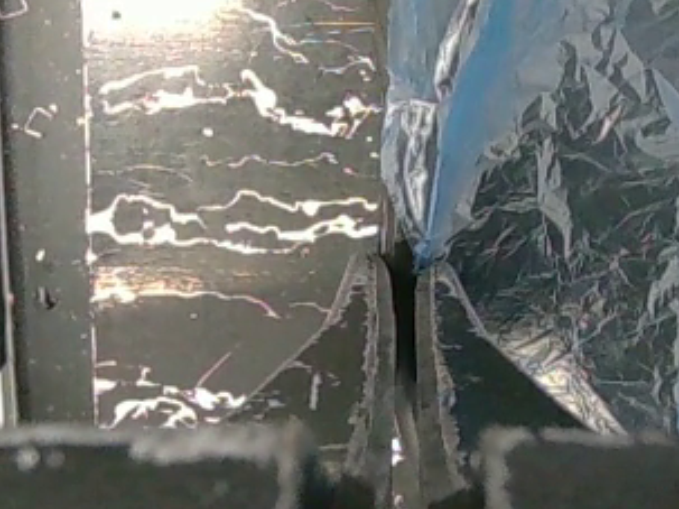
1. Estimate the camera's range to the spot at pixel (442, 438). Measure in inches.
3.1 inches
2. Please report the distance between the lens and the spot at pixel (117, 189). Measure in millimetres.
416 millimetres
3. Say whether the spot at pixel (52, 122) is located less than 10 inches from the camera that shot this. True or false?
False
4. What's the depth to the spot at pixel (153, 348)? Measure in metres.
0.447 metres
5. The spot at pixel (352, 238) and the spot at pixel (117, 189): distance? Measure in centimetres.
11.2 centimetres
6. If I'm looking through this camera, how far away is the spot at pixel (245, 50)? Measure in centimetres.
39.5 centimetres
